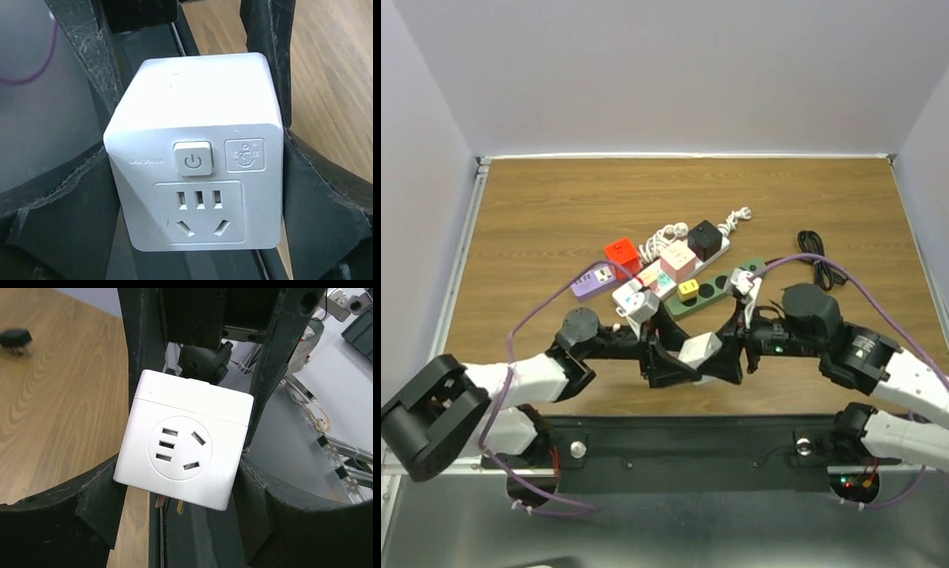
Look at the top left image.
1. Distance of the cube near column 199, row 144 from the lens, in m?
Looks like 0.115 m.
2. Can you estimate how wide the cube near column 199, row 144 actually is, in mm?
It's about 57 mm across.
